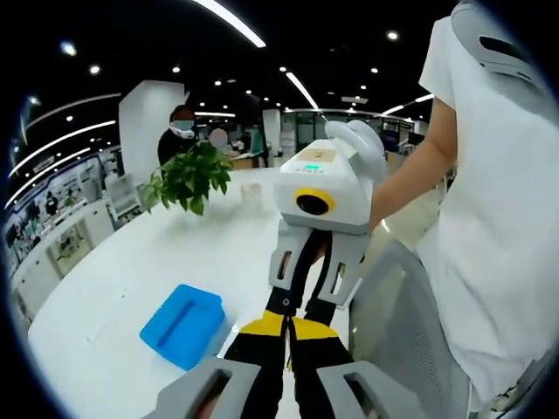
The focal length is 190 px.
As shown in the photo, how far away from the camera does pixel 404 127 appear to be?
4.227 m

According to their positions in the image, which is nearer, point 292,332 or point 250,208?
point 292,332

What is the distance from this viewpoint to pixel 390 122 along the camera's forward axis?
4.314 metres

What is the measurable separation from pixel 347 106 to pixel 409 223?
421.4cm

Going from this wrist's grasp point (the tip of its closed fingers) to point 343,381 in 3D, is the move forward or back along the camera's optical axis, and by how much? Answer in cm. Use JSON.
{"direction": "back", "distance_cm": 7.0}

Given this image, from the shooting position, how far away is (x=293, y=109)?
4612 millimetres

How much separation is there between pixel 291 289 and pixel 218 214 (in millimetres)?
738

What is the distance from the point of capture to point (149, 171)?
2.330 metres

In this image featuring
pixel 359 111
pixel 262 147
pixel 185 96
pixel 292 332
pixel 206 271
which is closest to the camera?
pixel 292 332

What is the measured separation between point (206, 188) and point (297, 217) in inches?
23.27

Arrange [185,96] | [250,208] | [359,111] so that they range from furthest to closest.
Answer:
[359,111] → [185,96] → [250,208]

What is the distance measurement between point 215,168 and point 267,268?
414 mm

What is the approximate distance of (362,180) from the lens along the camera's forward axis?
112mm

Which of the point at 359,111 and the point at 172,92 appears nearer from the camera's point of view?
the point at 172,92

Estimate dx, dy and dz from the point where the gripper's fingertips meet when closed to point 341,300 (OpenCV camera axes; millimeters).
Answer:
(36, -2, 16)

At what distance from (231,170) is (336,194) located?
2.238 feet

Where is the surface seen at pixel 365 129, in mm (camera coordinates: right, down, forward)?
(52, -67, 106)

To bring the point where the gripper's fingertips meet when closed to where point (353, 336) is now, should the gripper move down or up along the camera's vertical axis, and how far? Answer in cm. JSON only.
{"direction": "down", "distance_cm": 14.9}

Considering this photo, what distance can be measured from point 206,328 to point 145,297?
0.248 m

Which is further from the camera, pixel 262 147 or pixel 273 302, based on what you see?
pixel 262 147

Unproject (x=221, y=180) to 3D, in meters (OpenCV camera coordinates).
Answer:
(-0.271, -0.187, 0.675)

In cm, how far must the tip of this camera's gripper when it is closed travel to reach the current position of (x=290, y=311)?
2.9

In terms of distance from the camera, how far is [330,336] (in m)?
0.080

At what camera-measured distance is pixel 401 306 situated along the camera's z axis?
0.257 meters

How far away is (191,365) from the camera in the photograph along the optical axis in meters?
0.220

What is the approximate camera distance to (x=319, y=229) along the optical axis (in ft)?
0.505

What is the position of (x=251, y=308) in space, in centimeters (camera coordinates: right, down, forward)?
(-8.3, 17.3, 36.1)
